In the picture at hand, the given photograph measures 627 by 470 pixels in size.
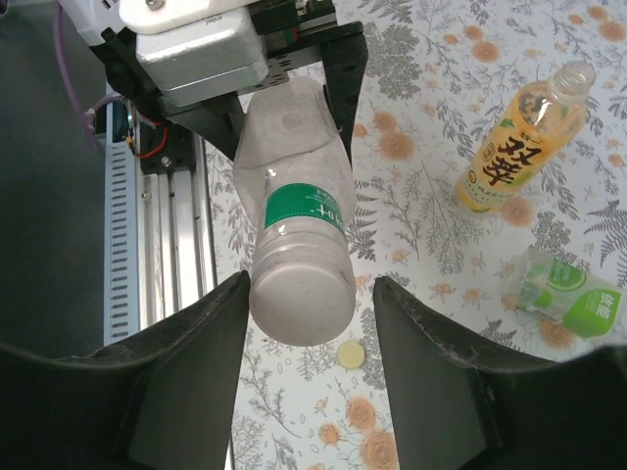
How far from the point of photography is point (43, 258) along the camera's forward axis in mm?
467

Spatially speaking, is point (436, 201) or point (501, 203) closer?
point (501, 203)

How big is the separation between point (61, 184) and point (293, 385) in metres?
0.40

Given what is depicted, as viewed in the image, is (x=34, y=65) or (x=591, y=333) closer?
(x=591, y=333)

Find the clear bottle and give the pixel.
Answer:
(294, 166)

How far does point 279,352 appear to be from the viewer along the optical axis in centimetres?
42.5

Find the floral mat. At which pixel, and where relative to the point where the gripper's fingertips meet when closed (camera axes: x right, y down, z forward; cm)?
[411,224], offset (12.1, -3.0, 32.8)

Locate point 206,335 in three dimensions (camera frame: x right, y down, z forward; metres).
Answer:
(-0.027, 0.025, 0.094)

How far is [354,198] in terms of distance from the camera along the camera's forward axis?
20.3 cm

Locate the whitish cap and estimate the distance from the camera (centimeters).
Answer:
(302,298), 13.8 centimeters

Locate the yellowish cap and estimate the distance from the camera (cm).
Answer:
(348, 352), 42.4 cm

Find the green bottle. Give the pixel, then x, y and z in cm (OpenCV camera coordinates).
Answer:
(562, 294), at (25.2, 6.2, 38.8)

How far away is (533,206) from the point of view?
48.4 cm

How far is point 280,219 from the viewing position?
0.515 ft

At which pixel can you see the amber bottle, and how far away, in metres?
(519, 138), 0.339 metres

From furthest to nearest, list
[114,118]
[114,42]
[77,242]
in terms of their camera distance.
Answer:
[114,118]
[77,242]
[114,42]

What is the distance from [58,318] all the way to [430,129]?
52.2 cm

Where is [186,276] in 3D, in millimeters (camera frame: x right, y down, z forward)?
(-153, 51, 458)

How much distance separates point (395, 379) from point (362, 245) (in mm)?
357

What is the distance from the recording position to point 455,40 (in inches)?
22.98

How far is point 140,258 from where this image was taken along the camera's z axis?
0.47 metres

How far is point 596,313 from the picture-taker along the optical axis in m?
0.38

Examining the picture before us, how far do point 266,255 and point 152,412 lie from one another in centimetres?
8.3
